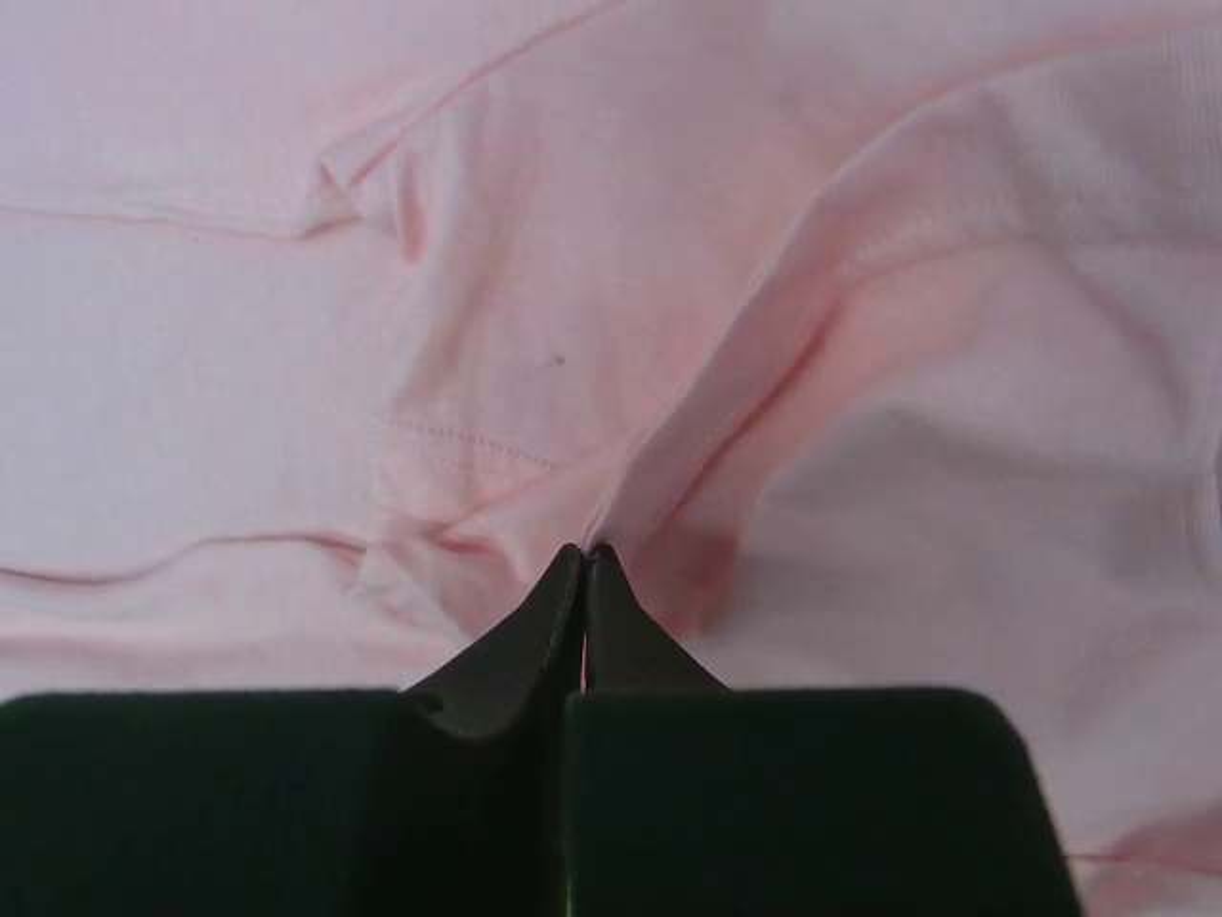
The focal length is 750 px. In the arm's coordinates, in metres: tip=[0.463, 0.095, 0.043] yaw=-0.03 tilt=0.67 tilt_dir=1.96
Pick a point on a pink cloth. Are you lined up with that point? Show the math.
Pink cloth: at (816, 304)
Going straight down, the gripper lands at: (606, 539)
Gap right in the image ≈ 0.041 m
Gap up in the image ≈ 0.049 m
Image right, in the arm's axes = (cos(yaw), sin(yaw)) = (cos(-0.03), sin(-0.03)) = (1.000, -0.030)
Image up, in the arm's axes = (-sin(yaw), cos(yaw)) = (0.030, 1.000)
Move = gap right · image right + gap up · image up = 0.041 · (1.000, -0.030) + 0.049 · (0.030, 1.000) = (0.042, 0.048) m
New position = tip + move = (0.463, 0.095) + (0.042, 0.048) = (0.505, 0.143) m
Length of the move = √(0.042² + 0.048²) = 0.064 m
Lined up (within 0.02 m)? 0.064 ≥ 0.02, so no
